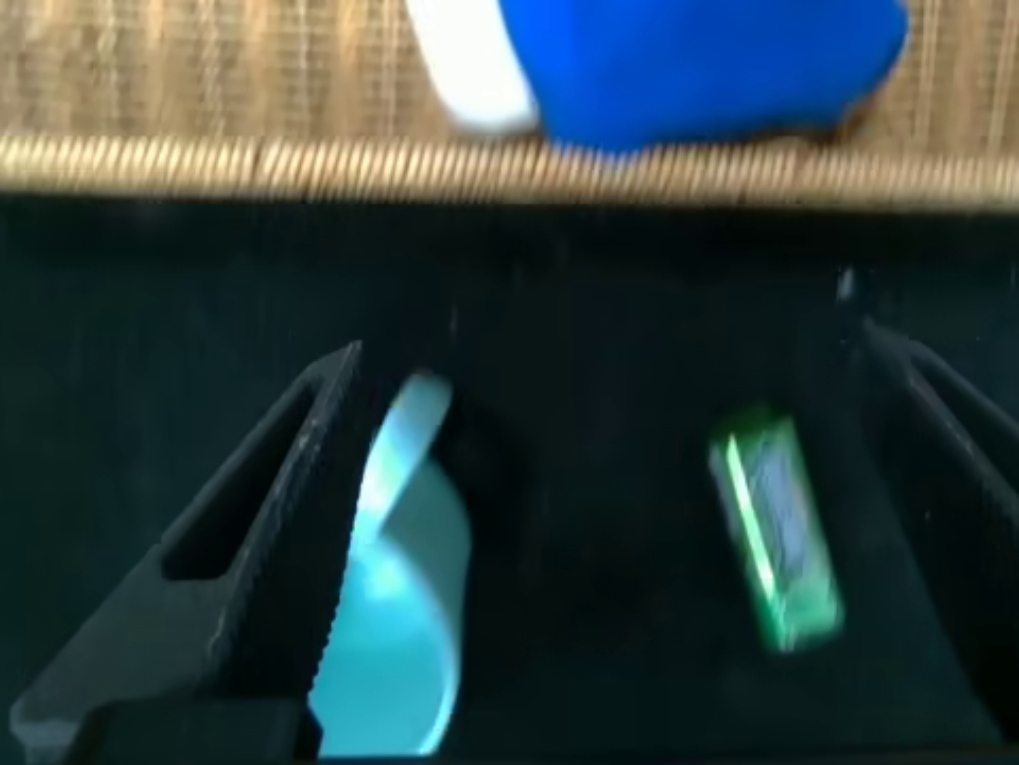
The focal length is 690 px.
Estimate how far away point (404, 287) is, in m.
0.238
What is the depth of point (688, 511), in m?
0.259
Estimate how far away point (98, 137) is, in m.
0.214
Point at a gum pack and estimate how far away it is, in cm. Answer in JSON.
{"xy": [778, 530], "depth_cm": 24.2}
